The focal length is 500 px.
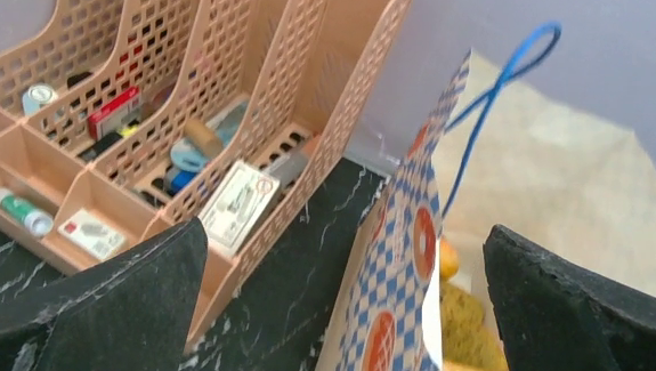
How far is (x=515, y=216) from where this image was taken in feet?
1.595

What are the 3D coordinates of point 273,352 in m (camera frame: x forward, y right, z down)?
(0.484, -0.052, 0.161)

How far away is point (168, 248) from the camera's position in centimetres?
12.5

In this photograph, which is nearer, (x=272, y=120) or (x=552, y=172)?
(x=552, y=172)

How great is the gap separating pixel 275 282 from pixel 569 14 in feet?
1.315

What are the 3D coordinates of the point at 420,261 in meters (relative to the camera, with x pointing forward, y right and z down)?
(0.286, 0.054, 0.044)

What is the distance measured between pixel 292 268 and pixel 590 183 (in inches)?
12.15

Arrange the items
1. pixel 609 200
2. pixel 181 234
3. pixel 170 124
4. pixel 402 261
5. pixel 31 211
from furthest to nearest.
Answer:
pixel 170 124 > pixel 31 211 > pixel 609 200 > pixel 402 261 > pixel 181 234

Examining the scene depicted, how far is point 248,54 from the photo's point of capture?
60.9 cm

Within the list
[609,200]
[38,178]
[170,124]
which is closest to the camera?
[609,200]

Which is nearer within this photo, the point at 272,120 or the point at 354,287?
the point at 354,287

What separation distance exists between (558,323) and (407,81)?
0.515m

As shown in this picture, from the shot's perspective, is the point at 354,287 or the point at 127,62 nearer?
the point at 354,287

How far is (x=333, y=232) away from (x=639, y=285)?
0.319 meters

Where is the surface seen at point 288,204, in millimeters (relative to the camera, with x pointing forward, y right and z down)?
(514, -40, 20)

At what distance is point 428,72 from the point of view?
0.565 m

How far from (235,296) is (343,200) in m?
0.184

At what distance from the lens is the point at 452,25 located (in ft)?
1.699

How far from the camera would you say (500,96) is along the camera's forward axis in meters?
0.386

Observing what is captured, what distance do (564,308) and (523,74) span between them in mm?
468

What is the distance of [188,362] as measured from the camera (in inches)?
18.12

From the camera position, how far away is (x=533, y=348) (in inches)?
4.25

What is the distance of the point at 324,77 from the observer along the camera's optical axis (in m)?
0.582
